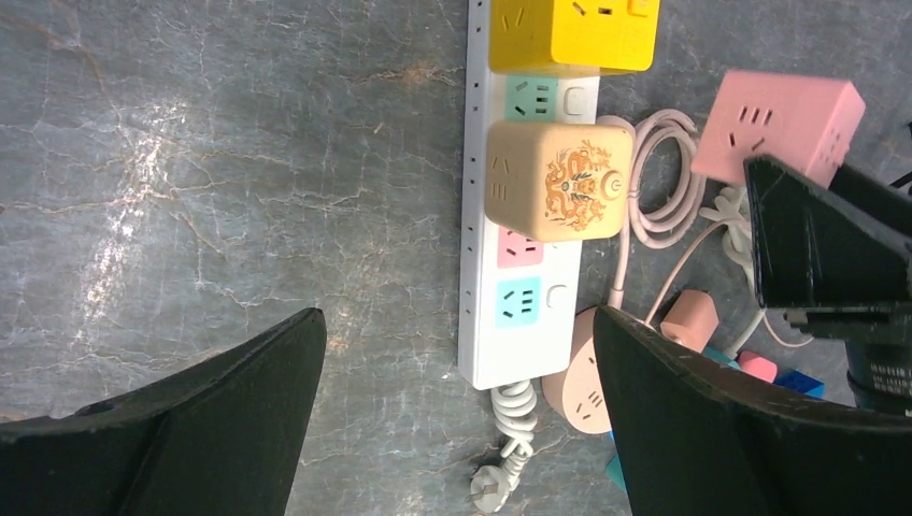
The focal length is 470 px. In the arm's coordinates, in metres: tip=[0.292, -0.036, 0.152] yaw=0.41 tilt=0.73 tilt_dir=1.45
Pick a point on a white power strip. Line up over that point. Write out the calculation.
White power strip: pixel (511, 354)
Spot straight below the gripper: (358, 232)
Gap right in the picture ≈ 0.090 m
Gap up in the picture ≈ -0.086 m
Picture right, in the arm's axes = (cos(yaw), sin(yaw)) = (cos(0.41), sin(0.41)) = (0.917, 0.399)
Picture up, in the arm's axes = (-sin(yaw), cos(yaw)) = (-0.399, 0.917)
Move = gap right · picture right + gap up · picture up = 0.090 · (0.917, 0.399) + (-0.086) · (-0.399, 0.917) = (0.117, -0.043) m
Goal = tip + move = (0.292, -0.036) + (0.117, -0.043) = (0.409, -0.079) m
Length of the move = √(0.117² + (-0.043)²) = 0.125 m
Lined up before moving (within 0.02 m)? 0.125 ≥ 0.02, so no
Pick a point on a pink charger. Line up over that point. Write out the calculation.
Pink charger: pixel (786, 117)
Spot straight below the gripper: (358, 232)
Gap right in the picture ≈ 0.200 m
Gap up in the picture ≈ 0.064 m
Picture right, in the arm's axes = (cos(yaw), sin(yaw)) = (cos(0.41), sin(0.41)) = (0.917, 0.399)
Picture up, in the arm's axes = (-sin(yaw), cos(yaw)) = (-0.399, 0.917)
Move = gap right · picture right + gap up · picture up = 0.200 · (0.917, 0.399) + 0.064 · (-0.399, 0.917) = (0.158, 0.138) m
Goal = tip + move = (0.292, -0.036) + (0.158, 0.138) = (0.450, 0.102) m
Length of the move = √(0.158² + 0.138²) = 0.210 m
Lined up before moving (within 0.02 m)? 0.210 ≥ 0.02, so no
